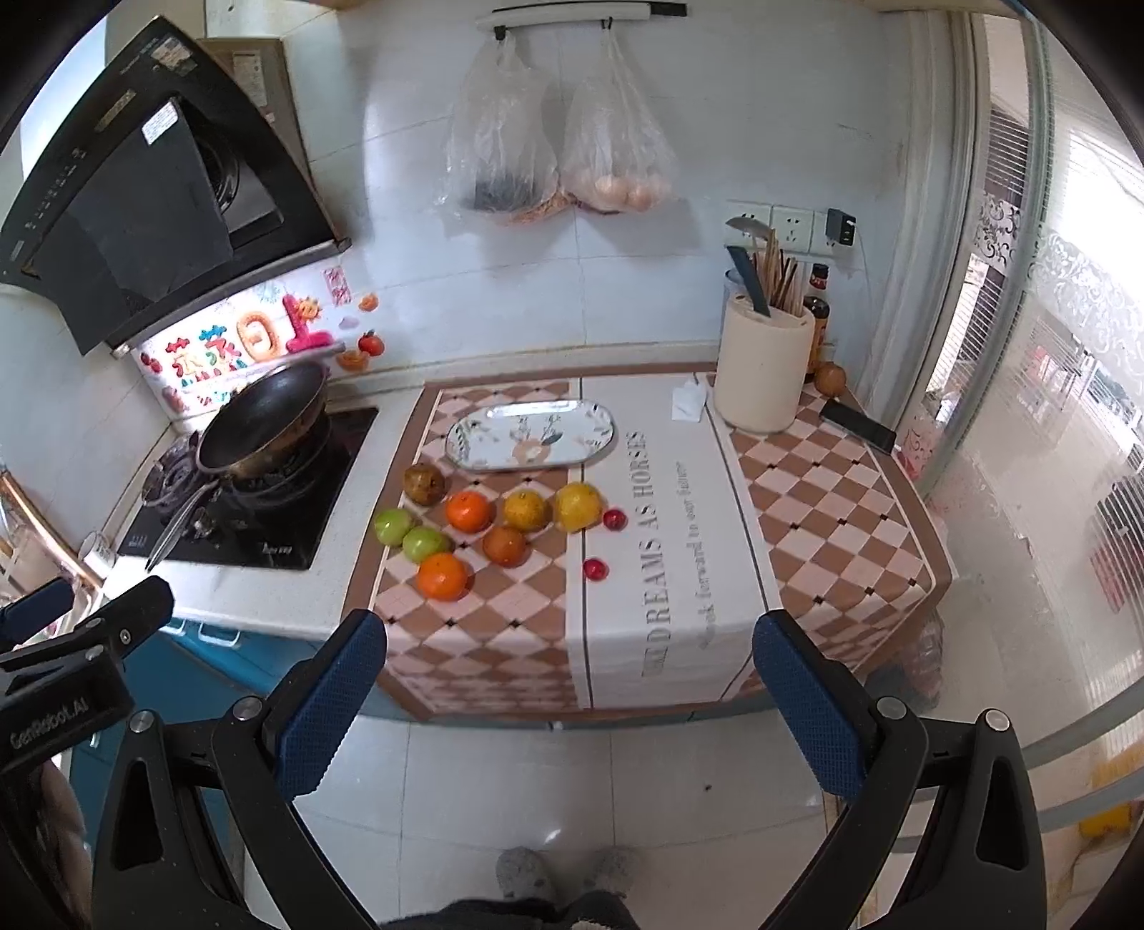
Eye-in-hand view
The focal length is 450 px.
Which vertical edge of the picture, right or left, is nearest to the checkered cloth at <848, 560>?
Right.

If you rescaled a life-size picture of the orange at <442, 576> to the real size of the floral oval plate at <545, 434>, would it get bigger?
Yes.

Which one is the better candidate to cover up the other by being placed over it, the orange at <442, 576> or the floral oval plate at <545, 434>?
The floral oval plate.

